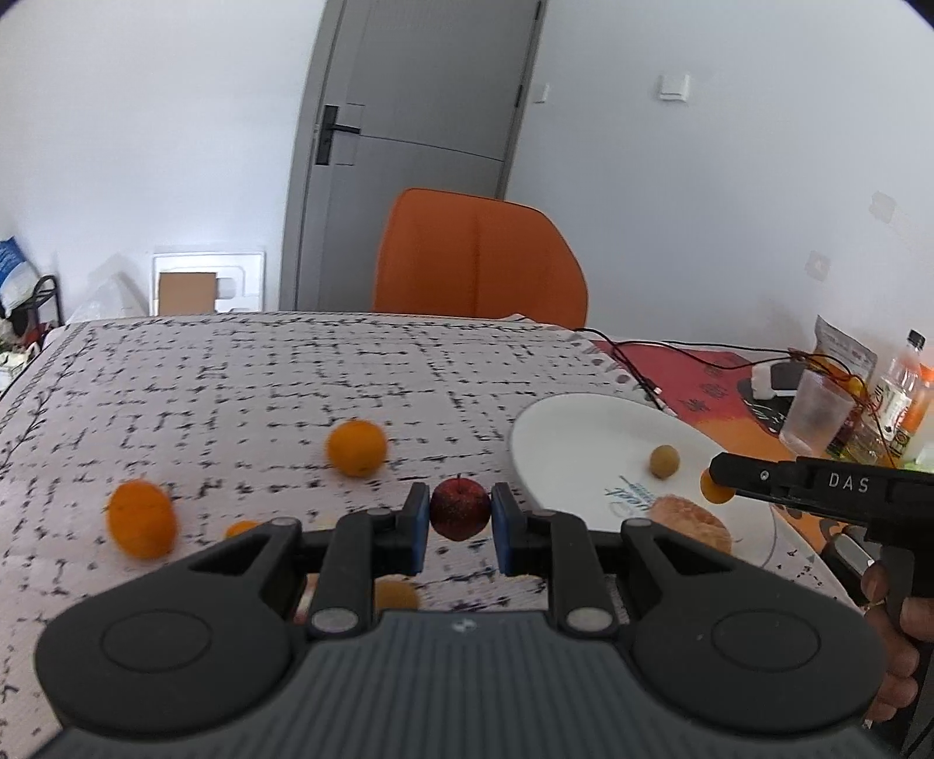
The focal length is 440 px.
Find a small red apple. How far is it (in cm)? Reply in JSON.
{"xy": [460, 508], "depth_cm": 13.0}
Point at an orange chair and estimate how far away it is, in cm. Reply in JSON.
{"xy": [479, 257], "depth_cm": 84.2}
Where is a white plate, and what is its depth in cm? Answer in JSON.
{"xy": [561, 432], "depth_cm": 32.1}
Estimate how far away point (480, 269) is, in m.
0.85
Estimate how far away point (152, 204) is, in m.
1.19
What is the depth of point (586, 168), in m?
1.24
